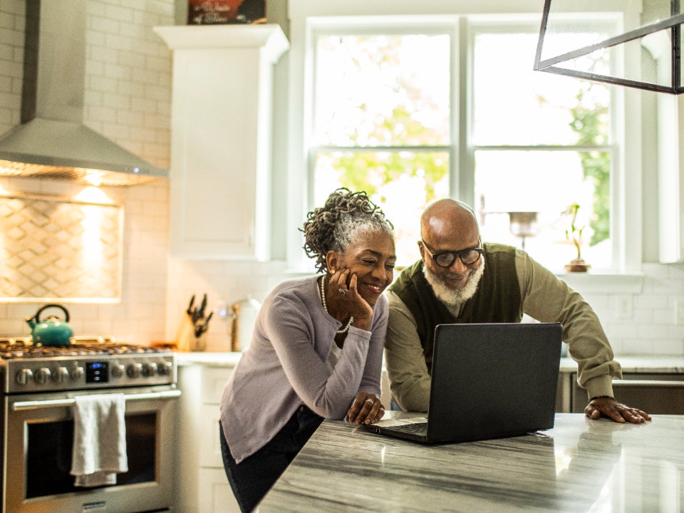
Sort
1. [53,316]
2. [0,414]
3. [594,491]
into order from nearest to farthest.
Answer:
[594,491]
[0,414]
[53,316]

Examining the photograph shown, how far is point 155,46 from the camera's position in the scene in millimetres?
4279

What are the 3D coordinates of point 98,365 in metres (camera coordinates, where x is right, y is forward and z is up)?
(-1.11, 3.41, -0.50)

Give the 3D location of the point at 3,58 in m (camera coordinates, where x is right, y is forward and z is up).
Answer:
(-1.76, 3.90, 1.03)

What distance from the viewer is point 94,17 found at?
4.14 metres

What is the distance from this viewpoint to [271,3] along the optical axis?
4297mm

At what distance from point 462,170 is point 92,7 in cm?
224

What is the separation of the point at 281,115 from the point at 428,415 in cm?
303

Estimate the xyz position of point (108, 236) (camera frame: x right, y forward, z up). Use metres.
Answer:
(-1.30, 4.16, 0.11)

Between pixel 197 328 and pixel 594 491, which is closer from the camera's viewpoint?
pixel 594 491

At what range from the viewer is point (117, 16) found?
4202 millimetres

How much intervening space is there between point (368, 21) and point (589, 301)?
6.52 feet

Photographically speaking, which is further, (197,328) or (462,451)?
(197,328)

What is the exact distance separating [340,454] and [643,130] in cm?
327

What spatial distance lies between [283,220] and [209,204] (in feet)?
1.58

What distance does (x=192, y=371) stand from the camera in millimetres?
3618

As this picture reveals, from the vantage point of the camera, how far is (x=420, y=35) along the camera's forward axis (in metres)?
4.27

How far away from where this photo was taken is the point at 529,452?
4.91ft

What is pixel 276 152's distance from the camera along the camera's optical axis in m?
4.27

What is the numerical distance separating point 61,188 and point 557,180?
2724 millimetres

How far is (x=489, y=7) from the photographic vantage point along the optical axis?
4.14 m

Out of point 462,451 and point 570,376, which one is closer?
point 462,451

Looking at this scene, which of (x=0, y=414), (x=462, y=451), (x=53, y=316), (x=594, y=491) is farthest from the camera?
(x=53, y=316)
